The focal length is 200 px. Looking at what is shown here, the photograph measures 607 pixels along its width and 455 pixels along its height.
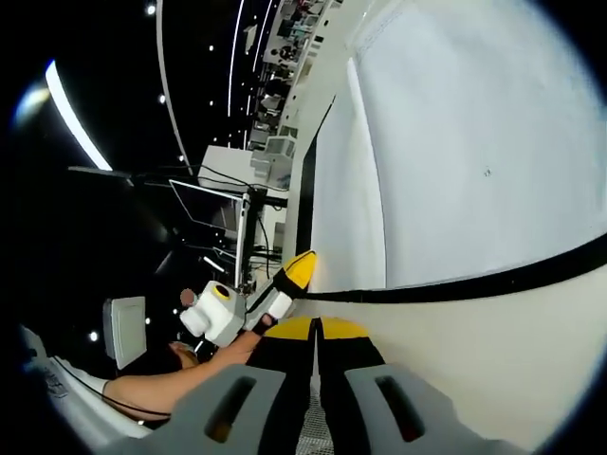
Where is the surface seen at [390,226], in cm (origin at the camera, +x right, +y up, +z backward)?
(4.7, 0.3, -11.4)

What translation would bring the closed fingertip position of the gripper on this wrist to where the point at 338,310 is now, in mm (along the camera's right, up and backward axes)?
(22, -15, -59)

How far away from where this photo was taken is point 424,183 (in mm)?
87

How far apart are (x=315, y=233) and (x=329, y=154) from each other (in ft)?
0.378

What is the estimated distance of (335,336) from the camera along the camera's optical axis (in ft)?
0.275

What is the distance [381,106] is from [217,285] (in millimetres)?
280

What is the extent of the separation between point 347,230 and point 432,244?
10.1cm

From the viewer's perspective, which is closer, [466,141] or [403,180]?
[466,141]

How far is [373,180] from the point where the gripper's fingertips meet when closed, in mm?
109

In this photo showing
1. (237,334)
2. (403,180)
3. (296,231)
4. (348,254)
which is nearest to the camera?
(403,180)

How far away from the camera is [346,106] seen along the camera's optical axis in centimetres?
21.0

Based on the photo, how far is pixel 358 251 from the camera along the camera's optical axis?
15.3cm

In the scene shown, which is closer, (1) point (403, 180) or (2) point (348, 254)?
(1) point (403, 180)

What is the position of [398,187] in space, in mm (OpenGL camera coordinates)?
(51, 26, -108)

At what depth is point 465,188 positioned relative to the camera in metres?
0.063

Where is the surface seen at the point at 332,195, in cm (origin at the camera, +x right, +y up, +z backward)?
(2.4, 4.3, -23.3)

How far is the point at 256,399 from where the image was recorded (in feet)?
0.138

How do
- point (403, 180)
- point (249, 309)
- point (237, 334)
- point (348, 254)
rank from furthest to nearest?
point (249, 309)
point (237, 334)
point (348, 254)
point (403, 180)

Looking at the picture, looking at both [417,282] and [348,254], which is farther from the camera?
[348,254]

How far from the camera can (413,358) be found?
0.082 metres

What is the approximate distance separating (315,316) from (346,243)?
11.8 cm

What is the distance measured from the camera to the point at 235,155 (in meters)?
4.172

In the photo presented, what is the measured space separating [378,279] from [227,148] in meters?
5.018

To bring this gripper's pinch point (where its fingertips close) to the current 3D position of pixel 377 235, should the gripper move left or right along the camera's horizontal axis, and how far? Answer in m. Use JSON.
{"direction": "right", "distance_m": 0.039}

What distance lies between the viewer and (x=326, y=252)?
0.227 m

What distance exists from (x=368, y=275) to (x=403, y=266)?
3.7cm

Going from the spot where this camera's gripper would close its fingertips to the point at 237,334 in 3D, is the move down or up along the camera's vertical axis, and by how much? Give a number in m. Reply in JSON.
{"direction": "down", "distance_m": 0.072}
